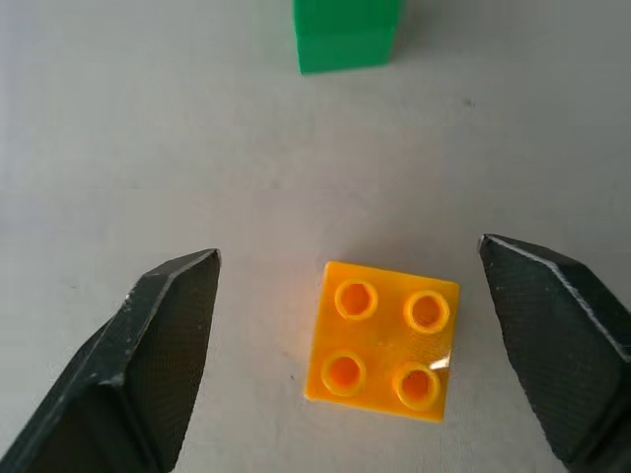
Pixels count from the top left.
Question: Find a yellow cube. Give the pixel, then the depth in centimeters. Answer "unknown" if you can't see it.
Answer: (x=384, y=340), 9.7 cm

